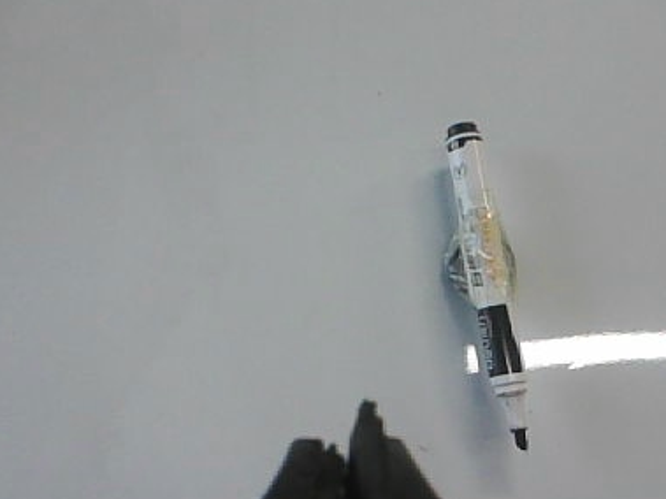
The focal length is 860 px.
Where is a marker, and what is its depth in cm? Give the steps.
Position in the image: (480, 255)
Edges: (446, 137), (526, 441)
Apparent size = sqrt((526 - 446)^2 + (441 - 137)^2) = 314 px
Physical size ≈ 13.3 cm
Depth = focal length * physical size / apparent size = 860 * 13.3 / 314 = 36.4 cm
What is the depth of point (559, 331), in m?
0.364
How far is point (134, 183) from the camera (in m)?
0.386
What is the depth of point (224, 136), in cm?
38.7
